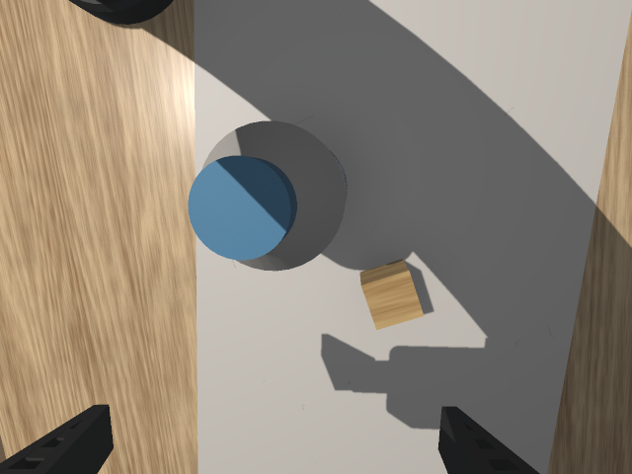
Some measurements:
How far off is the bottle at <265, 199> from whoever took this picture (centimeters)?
10.5cm
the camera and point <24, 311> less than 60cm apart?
yes
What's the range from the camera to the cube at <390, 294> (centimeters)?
22.1cm
